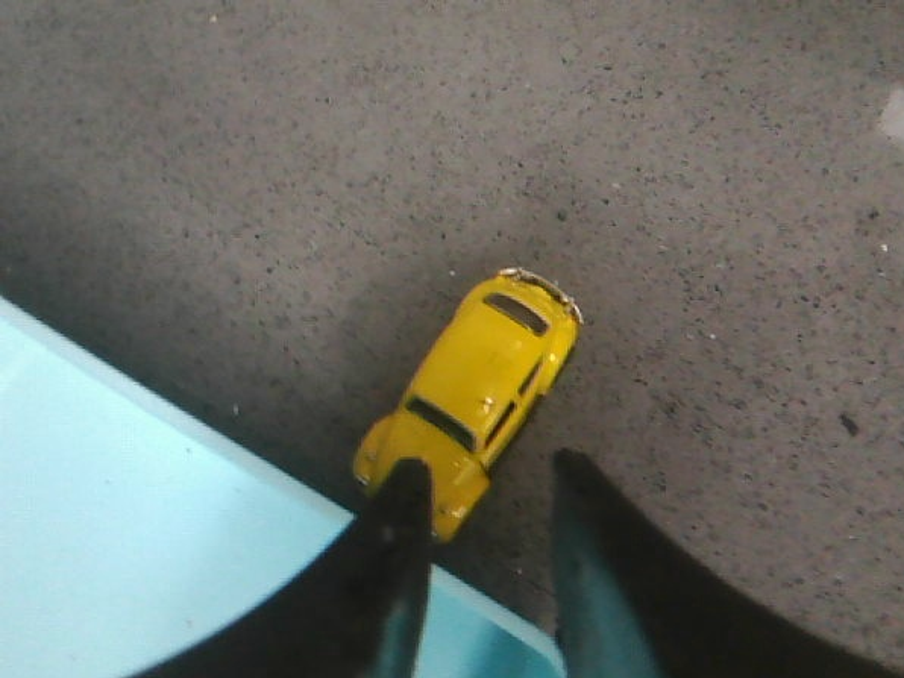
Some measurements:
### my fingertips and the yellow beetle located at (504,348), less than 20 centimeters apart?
Yep

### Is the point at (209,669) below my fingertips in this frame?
Yep

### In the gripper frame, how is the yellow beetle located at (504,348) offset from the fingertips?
Right 0.9 centimeters, down 2.5 centimeters, forward 14.7 centimeters

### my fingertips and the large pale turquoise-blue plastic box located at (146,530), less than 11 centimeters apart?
Nope

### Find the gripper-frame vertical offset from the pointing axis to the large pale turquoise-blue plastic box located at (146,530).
Down 9.4 centimeters

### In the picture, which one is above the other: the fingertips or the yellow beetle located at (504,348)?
The yellow beetle located at (504,348)

